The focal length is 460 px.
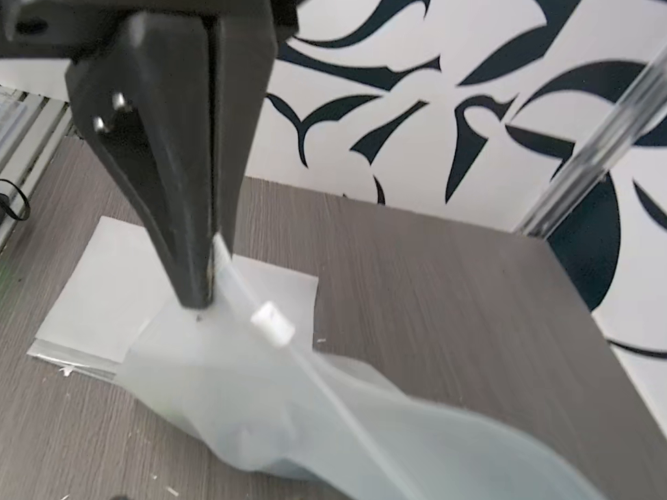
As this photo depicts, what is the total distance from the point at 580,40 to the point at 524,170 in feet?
0.565

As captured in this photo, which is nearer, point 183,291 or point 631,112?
point 183,291

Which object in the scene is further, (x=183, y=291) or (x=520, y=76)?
(x=520, y=76)

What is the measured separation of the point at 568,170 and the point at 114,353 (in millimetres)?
678

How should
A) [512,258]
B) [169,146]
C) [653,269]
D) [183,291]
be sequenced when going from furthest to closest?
[512,258] > [653,269] > [183,291] > [169,146]

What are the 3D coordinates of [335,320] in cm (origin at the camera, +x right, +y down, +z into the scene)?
(-0.3, 7.1, 50.7)

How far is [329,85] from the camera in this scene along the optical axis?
0.637m

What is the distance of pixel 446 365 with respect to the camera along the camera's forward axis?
0.526 m

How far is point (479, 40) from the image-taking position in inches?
24.89

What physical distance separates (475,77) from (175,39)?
0.609 metres

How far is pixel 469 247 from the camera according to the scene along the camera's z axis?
27.51 inches

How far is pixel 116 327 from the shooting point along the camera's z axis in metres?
0.392

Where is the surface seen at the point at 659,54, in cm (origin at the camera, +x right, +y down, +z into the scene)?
(38.2, -22.3, 67.7)

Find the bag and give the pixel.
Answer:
(373,423)

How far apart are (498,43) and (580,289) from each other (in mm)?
336

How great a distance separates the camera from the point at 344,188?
2.439 feet

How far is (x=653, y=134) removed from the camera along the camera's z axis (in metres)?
0.697

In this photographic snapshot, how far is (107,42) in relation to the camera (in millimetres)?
114
